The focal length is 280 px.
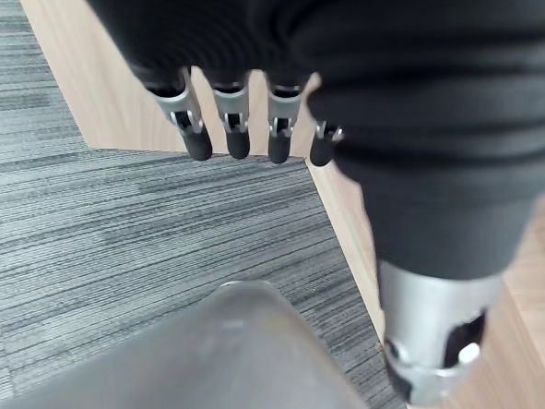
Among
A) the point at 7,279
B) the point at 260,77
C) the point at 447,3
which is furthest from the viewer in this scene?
the point at 7,279

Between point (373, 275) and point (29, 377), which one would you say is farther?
point (373, 275)

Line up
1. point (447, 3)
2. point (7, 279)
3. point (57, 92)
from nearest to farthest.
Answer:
point (447, 3)
point (7, 279)
point (57, 92)

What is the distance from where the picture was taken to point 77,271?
44.8 centimetres

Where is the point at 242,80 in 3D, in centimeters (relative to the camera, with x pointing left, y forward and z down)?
(1.0, 9.7, -4.2)

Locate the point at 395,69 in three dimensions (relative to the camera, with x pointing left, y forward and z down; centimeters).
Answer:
(-1.7, 3.9, -1.9)

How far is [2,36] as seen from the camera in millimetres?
544

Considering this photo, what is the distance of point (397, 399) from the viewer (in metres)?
0.54

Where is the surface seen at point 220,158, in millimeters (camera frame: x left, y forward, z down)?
(109, 597, -97)

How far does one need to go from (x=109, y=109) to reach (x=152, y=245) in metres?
0.23

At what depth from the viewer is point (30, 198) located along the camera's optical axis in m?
0.47

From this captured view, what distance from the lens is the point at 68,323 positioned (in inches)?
16.59

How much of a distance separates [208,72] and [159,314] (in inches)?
18.63

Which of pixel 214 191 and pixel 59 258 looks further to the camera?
pixel 214 191

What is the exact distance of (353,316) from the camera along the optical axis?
1.876 ft

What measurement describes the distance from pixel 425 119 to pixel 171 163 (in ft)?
1.87

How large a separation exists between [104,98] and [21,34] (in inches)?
15.68

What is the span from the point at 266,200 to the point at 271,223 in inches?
2.04

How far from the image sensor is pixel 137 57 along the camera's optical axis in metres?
0.07

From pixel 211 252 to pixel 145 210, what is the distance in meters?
0.14

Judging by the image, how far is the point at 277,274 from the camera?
54.9cm

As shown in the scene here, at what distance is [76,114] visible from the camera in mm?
376

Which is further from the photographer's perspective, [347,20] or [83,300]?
[83,300]
